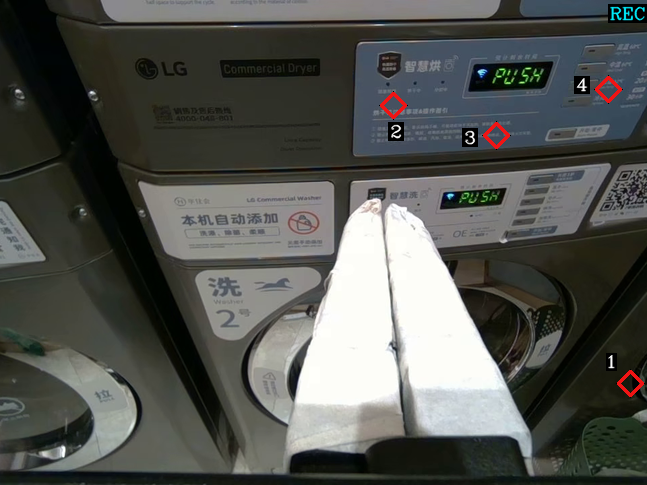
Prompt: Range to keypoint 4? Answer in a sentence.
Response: Its depth is about 38.3 centimetres.

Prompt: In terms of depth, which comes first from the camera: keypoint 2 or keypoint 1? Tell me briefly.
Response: Keypoint 2, by the look of it.

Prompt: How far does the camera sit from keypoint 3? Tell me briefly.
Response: Estimated at 40.5 centimetres.

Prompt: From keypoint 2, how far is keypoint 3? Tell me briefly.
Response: Somewhere around 10.7 centimetres.

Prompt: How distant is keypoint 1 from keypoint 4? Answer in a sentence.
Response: I get 70.5 centimetres.

